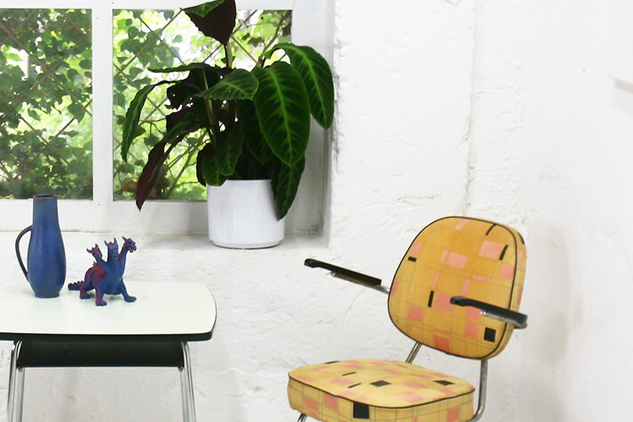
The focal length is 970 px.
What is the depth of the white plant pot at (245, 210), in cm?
301.0
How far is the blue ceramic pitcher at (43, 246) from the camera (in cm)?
260.5
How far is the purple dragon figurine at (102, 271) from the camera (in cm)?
260.2
